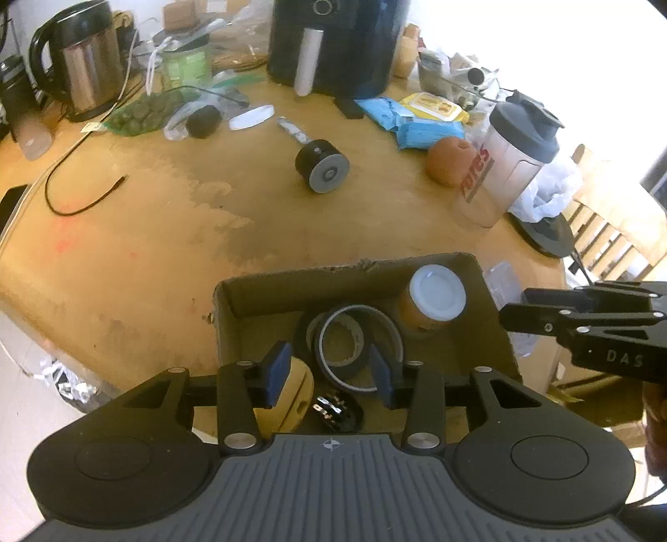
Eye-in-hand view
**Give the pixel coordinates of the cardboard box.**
(267, 287)

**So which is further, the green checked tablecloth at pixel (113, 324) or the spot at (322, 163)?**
Not in the image

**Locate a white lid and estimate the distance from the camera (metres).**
(436, 290), 0.261 metres

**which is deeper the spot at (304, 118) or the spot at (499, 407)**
The spot at (304, 118)

